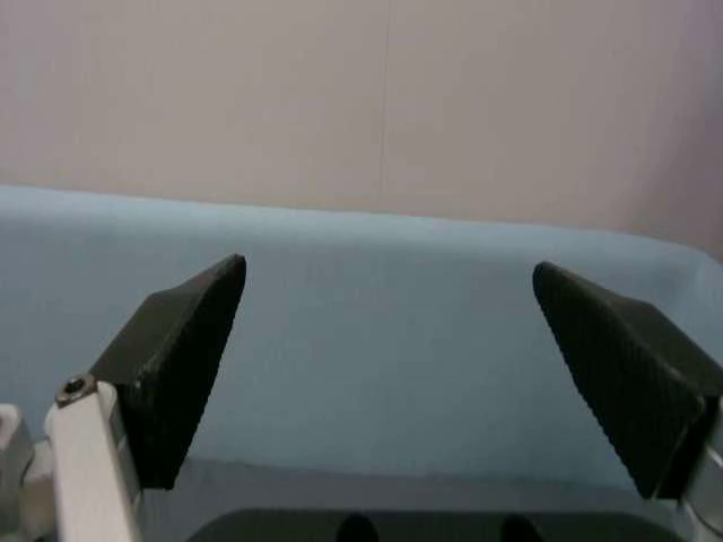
Q1. Distance of the sofa backrest at (x=384, y=340) from the lens? Roughly is fine. Don't use digits.
A1. thirty-five centimetres

Q2. Tell me which of pixel (x=514, y=320) and pixel (x=228, y=162) is more distant from the lens.
A2. pixel (x=228, y=162)

Q3. If I'm looking through this camera, how far away is pixel (x=472, y=92)? Roughly is fine. Don't use digits.
A3. forty-two centimetres

Q4. Looking at this photo, what's the depth of pixel (x=95, y=89)? Roughly is fine. Don't use digits.
A4. forty-two centimetres

Q5. How far away from the viewer does pixel (x=386, y=116) sit? Roughly is fine. Don't use digits.
A5. forty-two centimetres

Q6. How far into the scene is pixel (x=407, y=410), counting from the camera? Roughly is fine. Don't use digits.
A6. thirty-seven centimetres

